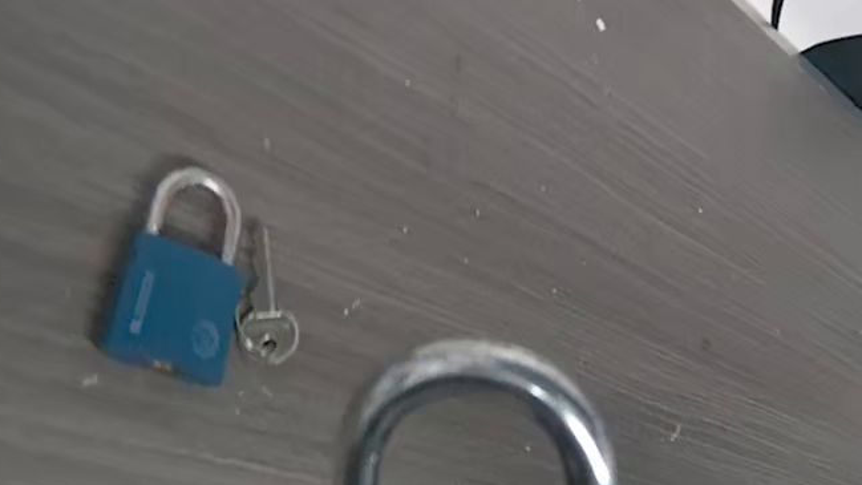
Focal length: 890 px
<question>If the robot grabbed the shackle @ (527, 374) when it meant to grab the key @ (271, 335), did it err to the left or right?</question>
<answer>Right</answer>
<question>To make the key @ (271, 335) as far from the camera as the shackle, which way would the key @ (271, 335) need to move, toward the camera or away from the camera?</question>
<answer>Toward the camera</answer>
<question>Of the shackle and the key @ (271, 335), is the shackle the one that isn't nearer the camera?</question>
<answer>No</answer>
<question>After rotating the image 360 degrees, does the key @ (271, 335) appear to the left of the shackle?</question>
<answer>Yes</answer>
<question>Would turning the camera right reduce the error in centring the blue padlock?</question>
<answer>No</answer>
